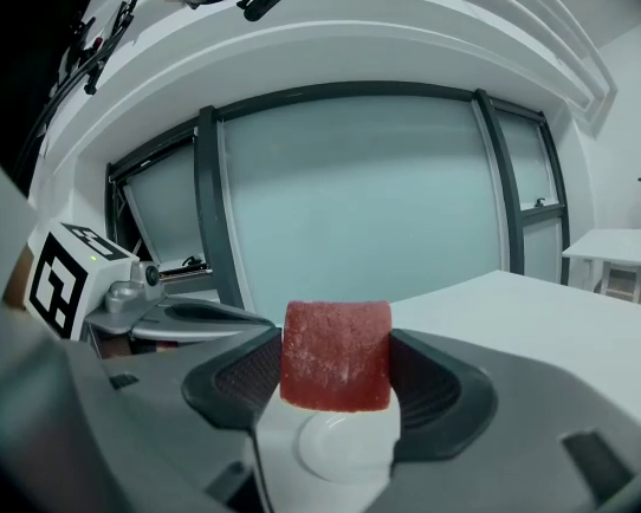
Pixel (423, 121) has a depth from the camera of 75.4 centimetres.
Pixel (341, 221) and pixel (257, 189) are 44.6 centimetres apart.
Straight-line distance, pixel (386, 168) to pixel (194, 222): 116.6 centimetres.
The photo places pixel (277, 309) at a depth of 91.6 centimetres.
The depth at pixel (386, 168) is 80.2 centimetres.
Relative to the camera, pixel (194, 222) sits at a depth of 99.7 centimetres.
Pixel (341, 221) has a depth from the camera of 84.4 centimetres.
